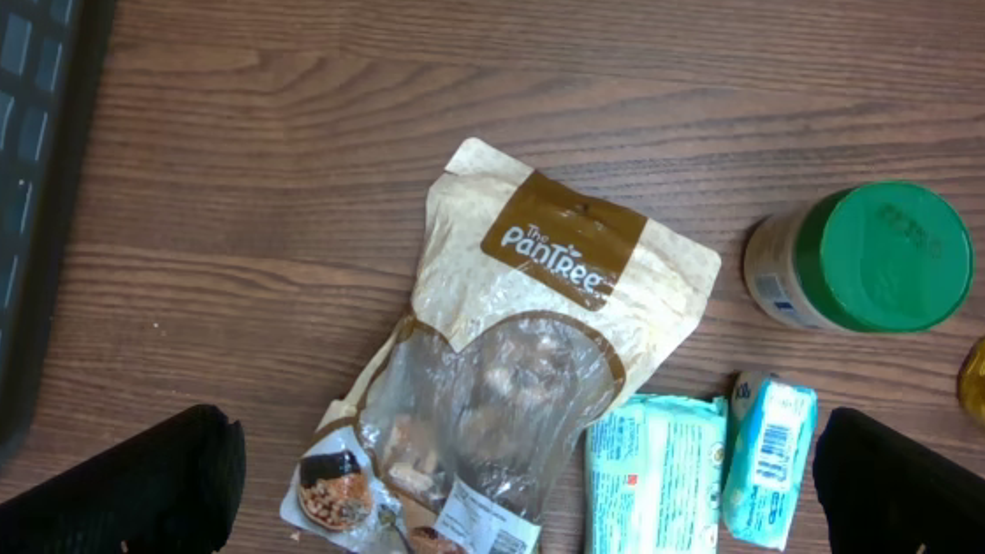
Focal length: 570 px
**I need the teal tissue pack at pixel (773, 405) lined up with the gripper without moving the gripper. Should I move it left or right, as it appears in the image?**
Left

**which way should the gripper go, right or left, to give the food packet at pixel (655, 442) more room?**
Left

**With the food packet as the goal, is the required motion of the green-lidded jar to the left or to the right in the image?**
Left

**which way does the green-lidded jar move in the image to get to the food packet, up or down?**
Down

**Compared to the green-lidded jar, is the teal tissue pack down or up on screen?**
Down

